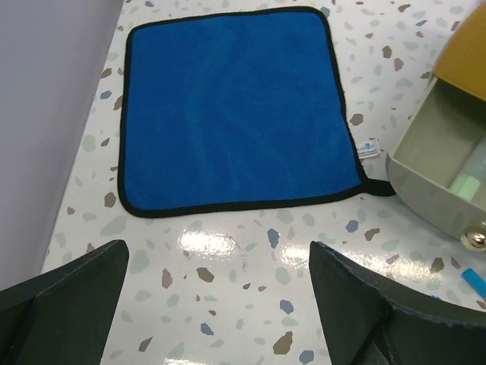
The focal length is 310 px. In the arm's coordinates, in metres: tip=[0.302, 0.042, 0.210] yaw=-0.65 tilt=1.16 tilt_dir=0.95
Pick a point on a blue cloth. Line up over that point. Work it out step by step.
Blue cloth: at (233, 123)
Spot straight below the gripper: (238, 274)
Error right in the image ~ -0.004 m
Error up in the image ~ 0.180 m
Image right, in the arm's axes = (cos(yaw), sin(yaw)) = (cos(-0.65), sin(-0.65)) = (0.796, -0.605)
Image up, in the arm's axes = (-sin(yaw), cos(yaw)) = (0.605, 0.796)
Move = error right * image right + error up * image up = -0.004 * (0.796, -0.605) + 0.180 * (0.605, 0.796) = (0.106, 0.146) m
Goal = tip + move = (0.302, 0.042) + (0.106, 0.146) = (0.408, 0.188) m
Distance to move = sqrt(0.106**2 + 0.146**2) = 0.180 m
Already lined up (within 0.02 m)? 0.180 >= 0.02, so no
